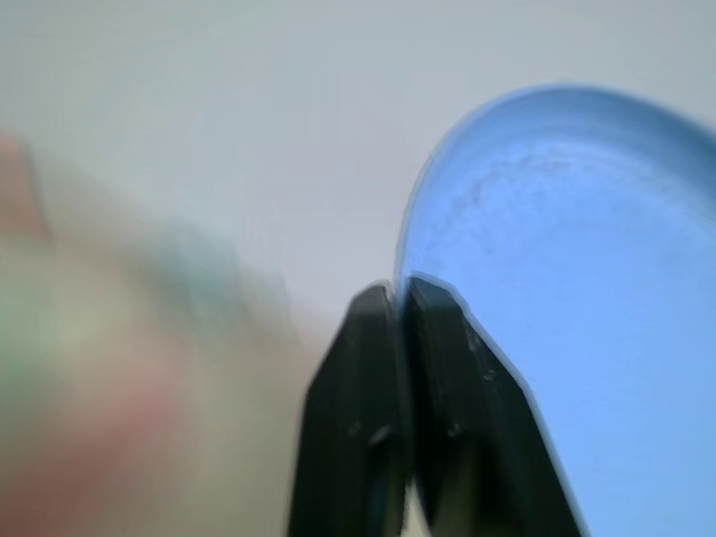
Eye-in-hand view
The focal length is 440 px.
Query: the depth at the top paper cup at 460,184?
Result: not in this picture
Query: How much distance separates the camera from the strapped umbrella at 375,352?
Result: strapped umbrella not visible
